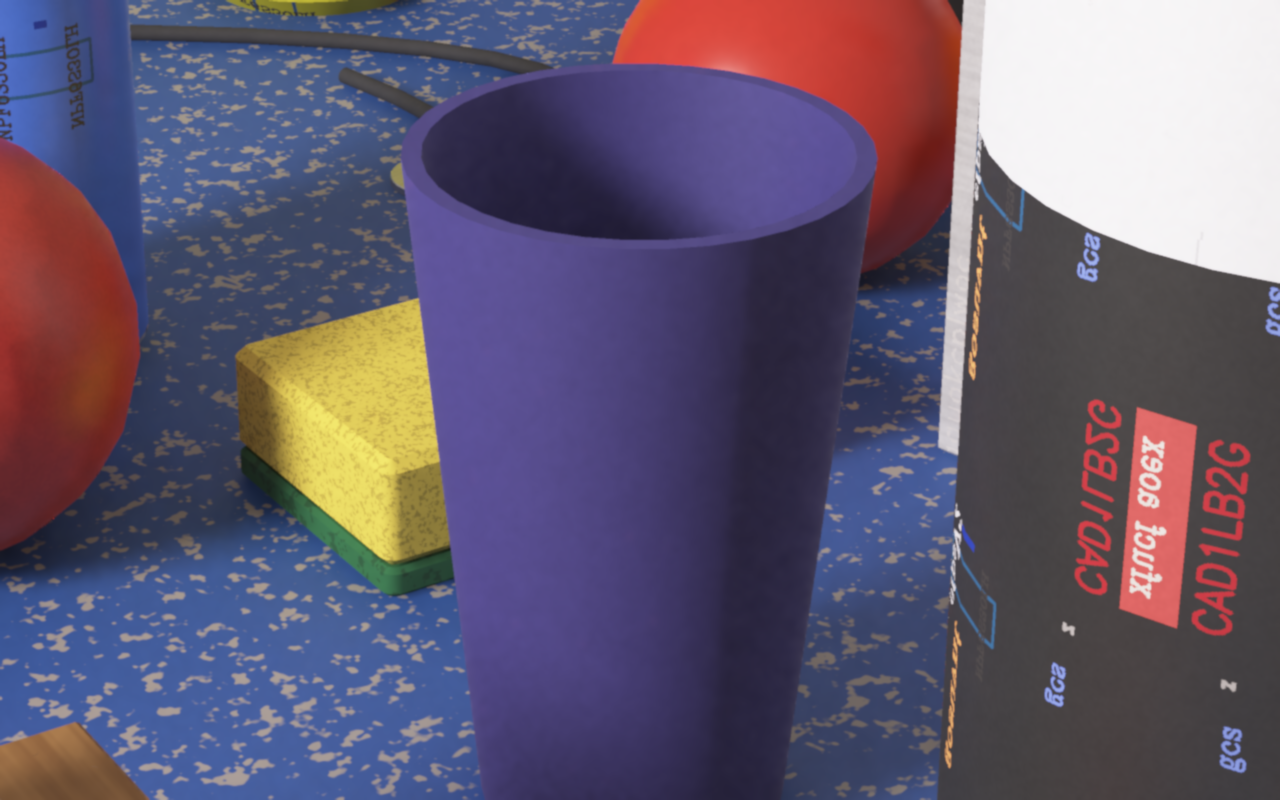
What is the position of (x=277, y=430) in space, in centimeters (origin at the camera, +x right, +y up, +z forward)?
(-6.7, -0.6, 61.7)

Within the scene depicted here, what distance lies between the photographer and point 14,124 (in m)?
0.64

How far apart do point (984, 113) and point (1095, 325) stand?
0.105 feet

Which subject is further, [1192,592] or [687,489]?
[687,489]

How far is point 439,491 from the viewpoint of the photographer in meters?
0.59

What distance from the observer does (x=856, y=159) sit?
0.49 m

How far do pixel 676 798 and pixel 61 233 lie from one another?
0.15m

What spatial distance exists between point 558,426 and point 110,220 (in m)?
0.20

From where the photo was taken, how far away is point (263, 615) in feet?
1.94

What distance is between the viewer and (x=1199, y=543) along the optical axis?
14.53 inches

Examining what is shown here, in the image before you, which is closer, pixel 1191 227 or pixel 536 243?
pixel 1191 227

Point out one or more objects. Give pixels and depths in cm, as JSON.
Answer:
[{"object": "cup", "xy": [636, 412], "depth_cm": 47.8}]

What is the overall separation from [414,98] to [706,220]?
0.910 feet

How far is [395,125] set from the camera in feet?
2.60

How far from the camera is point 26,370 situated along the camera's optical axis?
56.8 centimetres

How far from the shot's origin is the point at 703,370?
18.72 inches

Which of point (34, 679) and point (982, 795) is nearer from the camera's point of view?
point (982, 795)

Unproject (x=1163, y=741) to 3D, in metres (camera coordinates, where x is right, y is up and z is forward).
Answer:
(0.060, -0.039, 0.382)
